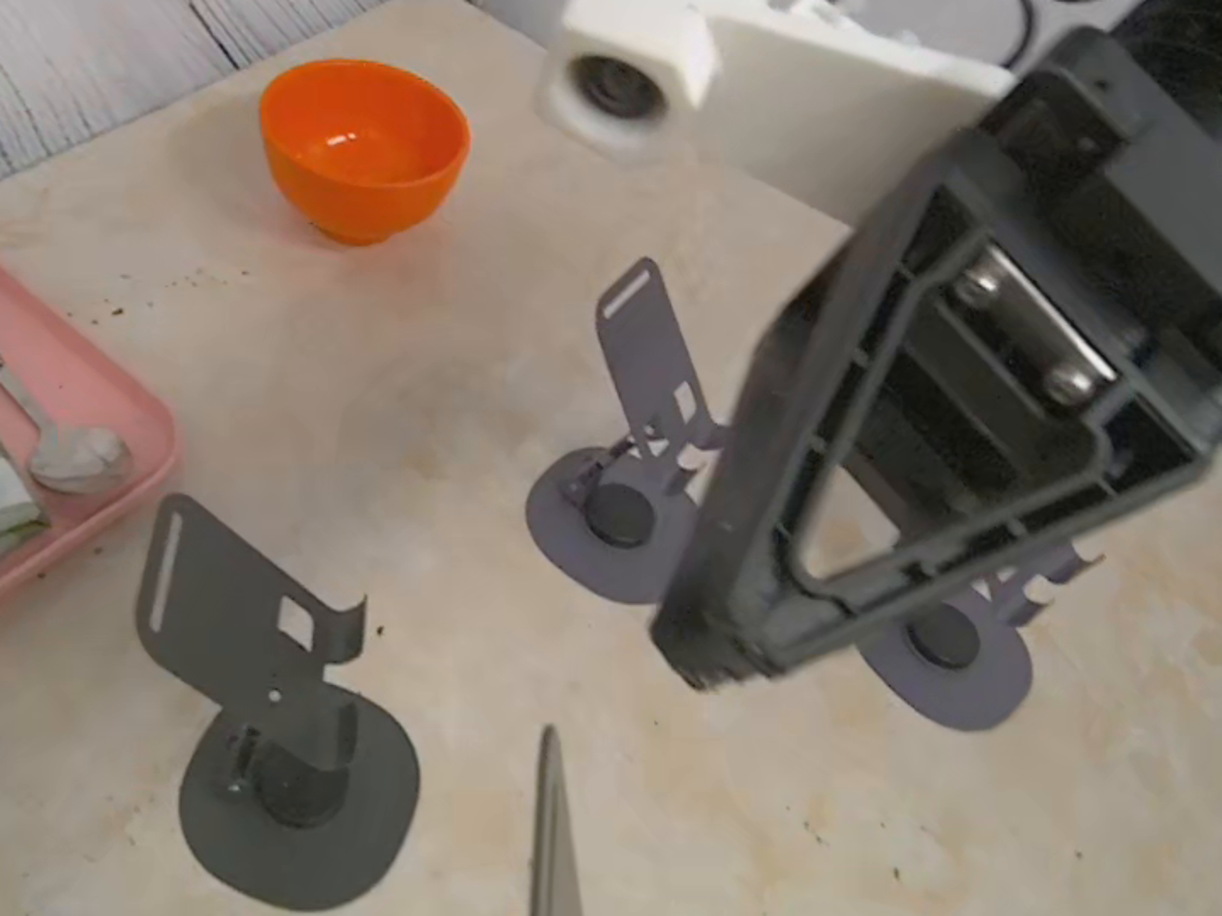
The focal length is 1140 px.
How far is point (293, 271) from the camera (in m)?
0.588
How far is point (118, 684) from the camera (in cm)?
42.2
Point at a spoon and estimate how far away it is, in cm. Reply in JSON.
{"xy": [84, 458], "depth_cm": 46.5}
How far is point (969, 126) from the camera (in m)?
0.189
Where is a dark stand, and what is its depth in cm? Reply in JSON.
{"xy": [288, 804], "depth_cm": 40.0}
